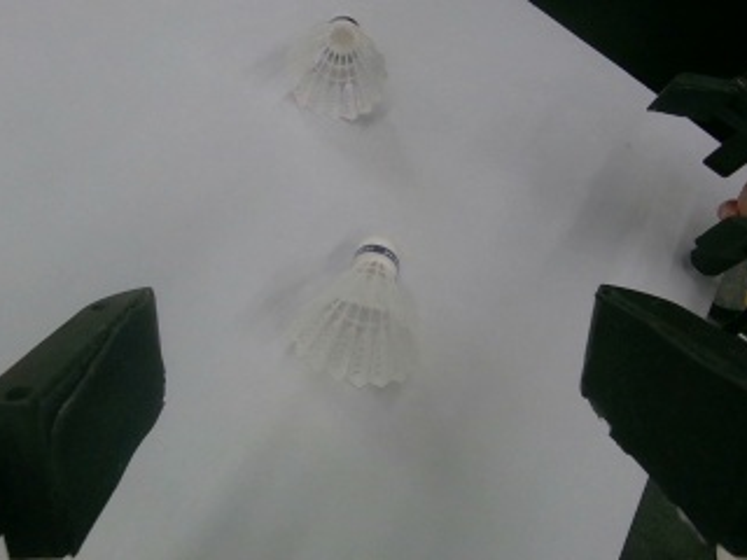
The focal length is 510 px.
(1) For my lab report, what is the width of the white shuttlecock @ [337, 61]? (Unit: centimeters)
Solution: 6.2cm.
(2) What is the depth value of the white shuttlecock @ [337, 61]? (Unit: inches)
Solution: 13.9in.
